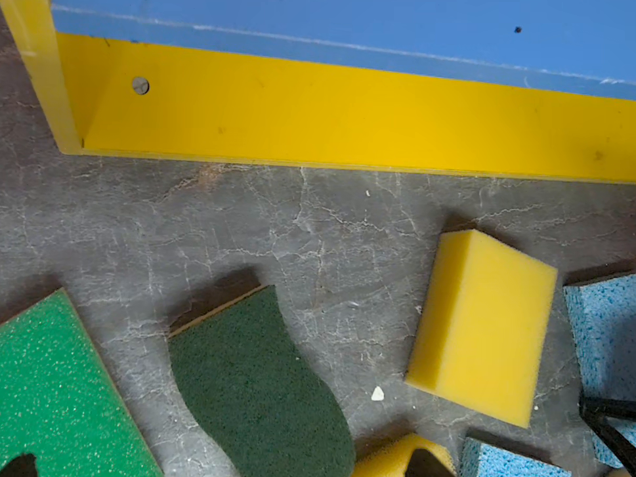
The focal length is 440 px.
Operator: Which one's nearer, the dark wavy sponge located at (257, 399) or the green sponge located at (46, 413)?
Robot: green sponge
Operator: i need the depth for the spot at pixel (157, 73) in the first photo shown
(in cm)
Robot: 23.7
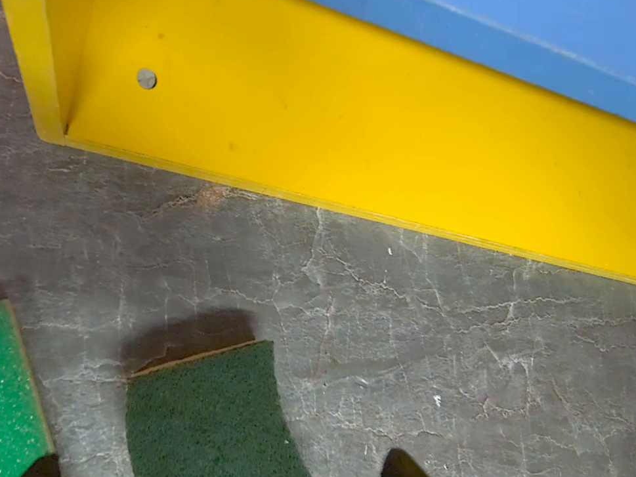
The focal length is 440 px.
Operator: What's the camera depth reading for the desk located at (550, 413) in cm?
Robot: 30.6
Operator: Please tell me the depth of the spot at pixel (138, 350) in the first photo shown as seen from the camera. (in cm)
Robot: 23.5
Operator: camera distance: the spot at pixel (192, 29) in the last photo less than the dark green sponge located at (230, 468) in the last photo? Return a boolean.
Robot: False
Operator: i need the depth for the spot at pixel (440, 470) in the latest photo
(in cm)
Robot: 26.2
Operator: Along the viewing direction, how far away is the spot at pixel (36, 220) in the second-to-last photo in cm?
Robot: 21.4
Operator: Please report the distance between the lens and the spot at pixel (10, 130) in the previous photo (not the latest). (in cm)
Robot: 21.0
